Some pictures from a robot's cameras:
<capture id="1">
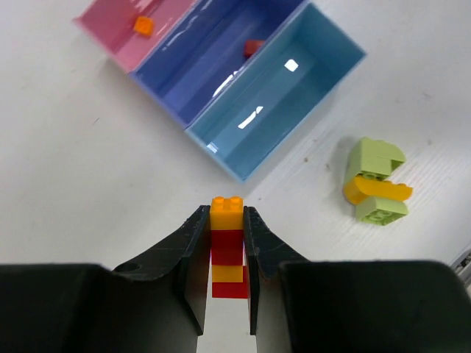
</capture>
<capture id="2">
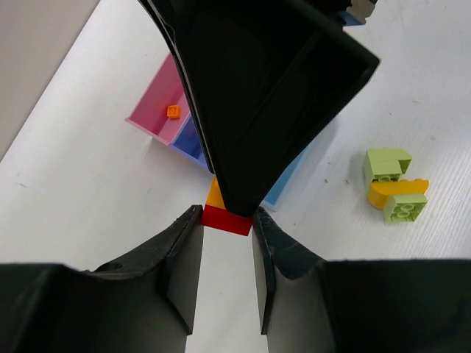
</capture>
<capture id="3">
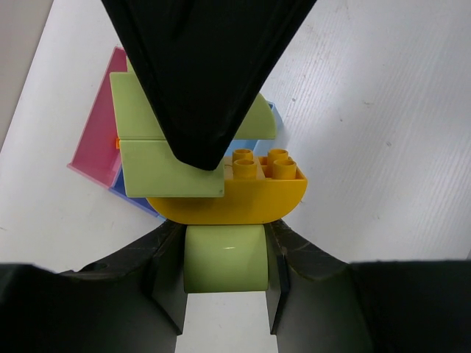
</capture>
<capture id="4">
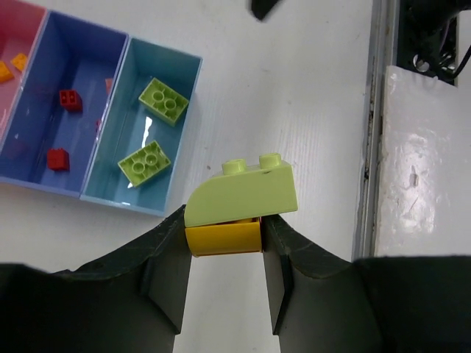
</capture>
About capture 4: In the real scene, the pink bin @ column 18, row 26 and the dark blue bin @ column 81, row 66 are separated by 6.5 centimeters, point to point.
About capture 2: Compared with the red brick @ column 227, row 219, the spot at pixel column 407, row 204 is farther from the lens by 17.7 centimeters.
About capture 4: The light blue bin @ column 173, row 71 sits 32.5 centimeters from the camera.
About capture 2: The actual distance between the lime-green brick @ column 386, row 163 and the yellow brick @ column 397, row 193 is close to 3.7 centimeters.
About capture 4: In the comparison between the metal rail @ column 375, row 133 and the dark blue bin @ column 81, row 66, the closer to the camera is the dark blue bin.
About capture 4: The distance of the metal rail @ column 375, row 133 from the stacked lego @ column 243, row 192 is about 37.1 centimeters.
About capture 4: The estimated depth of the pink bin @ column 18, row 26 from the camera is 30.0 centimeters.
